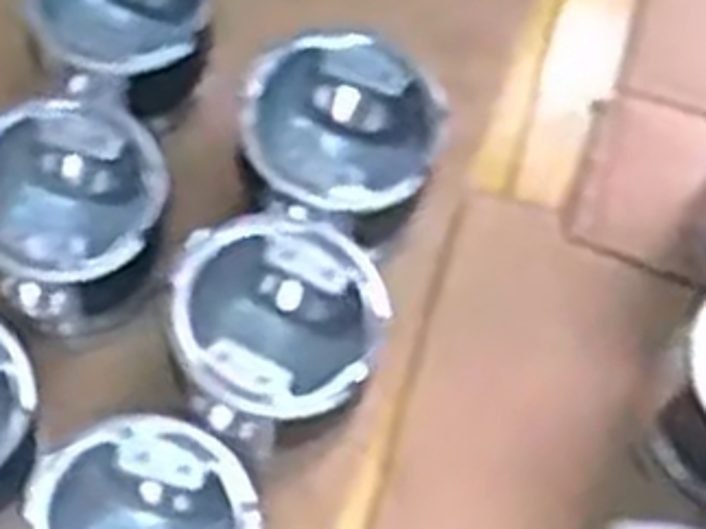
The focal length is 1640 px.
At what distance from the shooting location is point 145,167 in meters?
0.791

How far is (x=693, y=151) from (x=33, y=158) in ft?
1.160

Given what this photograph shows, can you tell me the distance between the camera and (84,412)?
84.2cm

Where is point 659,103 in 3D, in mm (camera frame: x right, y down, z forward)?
(164, -88, 938)

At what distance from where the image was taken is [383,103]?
837 millimetres

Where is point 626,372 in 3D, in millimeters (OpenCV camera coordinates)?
(133, 54, 853)

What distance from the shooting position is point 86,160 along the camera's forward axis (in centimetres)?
81.2

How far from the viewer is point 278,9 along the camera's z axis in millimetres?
944

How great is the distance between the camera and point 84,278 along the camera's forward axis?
77.8 centimetres

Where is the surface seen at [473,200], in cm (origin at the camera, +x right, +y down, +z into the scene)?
(6.2, -3.4, 89.6)

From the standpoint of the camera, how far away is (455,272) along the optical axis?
2.882 feet

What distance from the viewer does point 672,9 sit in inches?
37.99

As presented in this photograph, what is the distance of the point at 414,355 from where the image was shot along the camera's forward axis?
0.861 meters

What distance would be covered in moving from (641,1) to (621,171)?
4.38 inches
